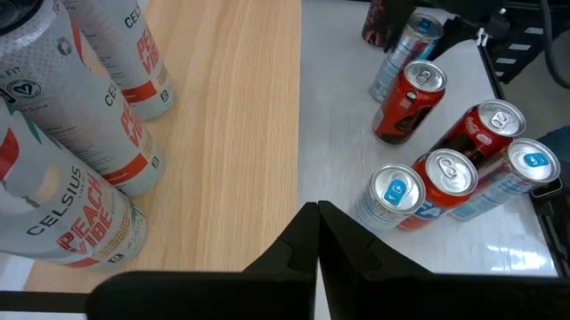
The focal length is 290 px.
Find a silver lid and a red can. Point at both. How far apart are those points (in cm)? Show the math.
Silver lid: pixel (396, 183), depth ~ 27.5 cm
Red can: pixel (414, 96), depth ~ 35.6 cm
Offset across the image ~ 11.6 cm
Depth offset = 35.6 - 27.5 = 8.1 cm
Straight-line distance = sqrt(offset across the image**2 + depth offset**2) = sqrt(11.6**2 + 8.1**2) = 14.1 cm
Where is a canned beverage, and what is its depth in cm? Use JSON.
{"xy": [58, 87], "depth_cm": 13.2}
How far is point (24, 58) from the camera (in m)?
0.117
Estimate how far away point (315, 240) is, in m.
0.073
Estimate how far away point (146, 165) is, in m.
0.219
